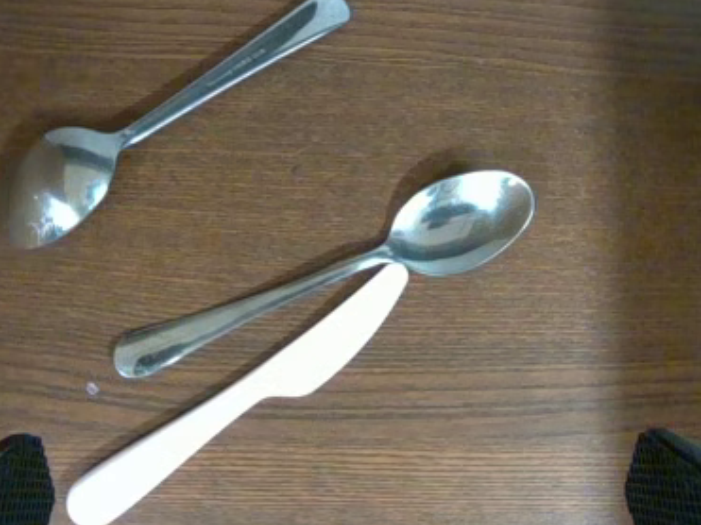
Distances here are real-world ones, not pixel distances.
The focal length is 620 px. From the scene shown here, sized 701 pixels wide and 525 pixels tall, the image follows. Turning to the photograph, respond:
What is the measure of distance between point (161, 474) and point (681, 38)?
0.32 metres

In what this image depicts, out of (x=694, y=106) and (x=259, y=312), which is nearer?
(x=259, y=312)

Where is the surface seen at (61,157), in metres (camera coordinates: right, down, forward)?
(-0.127, -0.046, 0.267)

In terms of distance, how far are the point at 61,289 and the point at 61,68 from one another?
4.02 inches

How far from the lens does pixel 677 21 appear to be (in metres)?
0.30

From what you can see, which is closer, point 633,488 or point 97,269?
point 633,488

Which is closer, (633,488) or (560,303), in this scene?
(633,488)

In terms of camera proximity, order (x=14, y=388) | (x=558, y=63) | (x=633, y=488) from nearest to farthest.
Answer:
(x=633, y=488) → (x=14, y=388) → (x=558, y=63)

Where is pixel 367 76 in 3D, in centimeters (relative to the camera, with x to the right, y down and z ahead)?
(0.8, -8.8, 28.7)

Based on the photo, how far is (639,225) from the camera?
0.944ft

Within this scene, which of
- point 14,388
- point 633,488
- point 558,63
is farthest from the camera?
point 558,63

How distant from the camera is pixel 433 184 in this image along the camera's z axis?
0.914 feet

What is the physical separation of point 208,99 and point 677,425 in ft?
0.86

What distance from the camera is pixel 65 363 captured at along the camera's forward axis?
26.8cm

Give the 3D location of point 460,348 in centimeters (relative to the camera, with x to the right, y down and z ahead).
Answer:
(4.9, 3.9, 27.8)

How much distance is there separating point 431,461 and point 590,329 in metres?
0.09

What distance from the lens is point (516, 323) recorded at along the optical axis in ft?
0.92

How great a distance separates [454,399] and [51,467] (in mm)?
178

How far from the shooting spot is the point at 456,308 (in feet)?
0.92

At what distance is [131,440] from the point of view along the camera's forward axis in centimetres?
26.7

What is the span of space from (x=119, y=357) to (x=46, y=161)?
0.09 m

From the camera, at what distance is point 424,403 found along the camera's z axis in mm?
275

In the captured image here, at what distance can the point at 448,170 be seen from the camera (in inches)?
11.21
